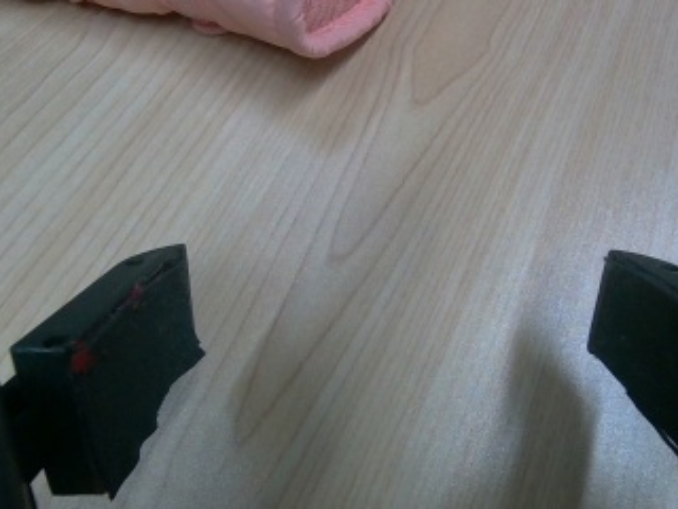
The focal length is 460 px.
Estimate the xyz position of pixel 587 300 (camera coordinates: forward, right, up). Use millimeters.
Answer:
(112, 61, -11)

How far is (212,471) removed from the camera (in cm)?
10.4

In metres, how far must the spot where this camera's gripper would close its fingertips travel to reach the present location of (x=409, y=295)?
0.007

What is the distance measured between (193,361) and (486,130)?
0.342 feet

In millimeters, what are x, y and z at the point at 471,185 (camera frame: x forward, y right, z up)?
(129, 37, 19)

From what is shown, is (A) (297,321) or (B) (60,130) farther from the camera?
(B) (60,130)

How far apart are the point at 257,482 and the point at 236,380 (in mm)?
23

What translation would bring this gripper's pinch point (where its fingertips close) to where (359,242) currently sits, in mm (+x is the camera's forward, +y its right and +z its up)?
(12, -7, 11)

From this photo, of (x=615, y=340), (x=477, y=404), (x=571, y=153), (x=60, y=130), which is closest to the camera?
(x=615, y=340)

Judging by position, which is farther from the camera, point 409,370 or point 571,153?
point 571,153

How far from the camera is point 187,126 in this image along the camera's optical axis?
15.0cm

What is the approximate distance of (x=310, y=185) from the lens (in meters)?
0.134

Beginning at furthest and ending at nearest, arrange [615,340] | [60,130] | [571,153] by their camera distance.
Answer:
[60,130], [571,153], [615,340]

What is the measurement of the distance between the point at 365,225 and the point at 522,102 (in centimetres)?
6.4

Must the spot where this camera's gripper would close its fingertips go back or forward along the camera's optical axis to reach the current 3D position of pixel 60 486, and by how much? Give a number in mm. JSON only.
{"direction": "back", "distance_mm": 47}

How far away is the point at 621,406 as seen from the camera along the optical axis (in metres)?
0.101

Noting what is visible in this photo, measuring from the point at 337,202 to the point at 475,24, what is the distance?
8.4 centimetres

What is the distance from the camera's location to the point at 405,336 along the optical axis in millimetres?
112

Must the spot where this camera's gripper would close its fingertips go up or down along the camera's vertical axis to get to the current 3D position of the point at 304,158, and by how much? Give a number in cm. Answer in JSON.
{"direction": "up", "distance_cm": 3.7}

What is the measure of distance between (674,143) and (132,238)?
158mm

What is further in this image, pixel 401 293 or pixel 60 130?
pixel 60 130

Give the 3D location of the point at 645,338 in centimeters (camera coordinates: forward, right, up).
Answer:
(7.6, 5.2, -1.4)

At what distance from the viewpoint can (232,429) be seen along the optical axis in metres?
0.107

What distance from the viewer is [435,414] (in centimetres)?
10.4

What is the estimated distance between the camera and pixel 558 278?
11.5cm

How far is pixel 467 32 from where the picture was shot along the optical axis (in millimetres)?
155

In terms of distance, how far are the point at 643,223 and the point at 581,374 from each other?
0.046 metres
